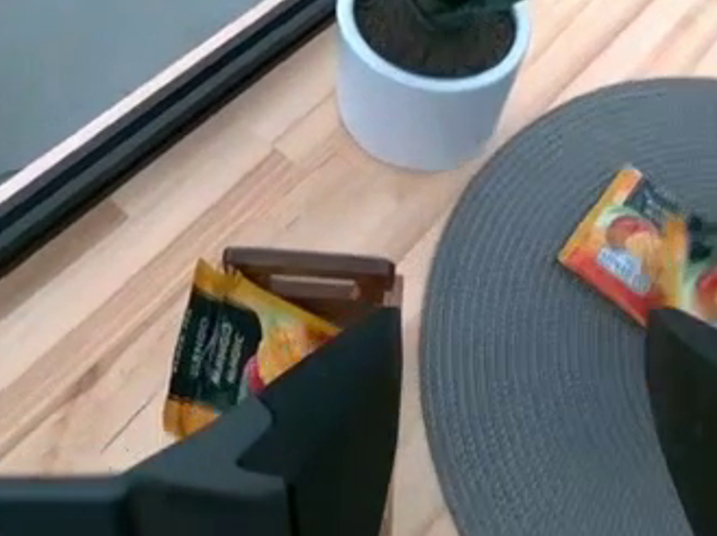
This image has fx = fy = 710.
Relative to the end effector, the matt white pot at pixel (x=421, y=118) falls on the left.
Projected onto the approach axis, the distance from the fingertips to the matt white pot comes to 25 cm.
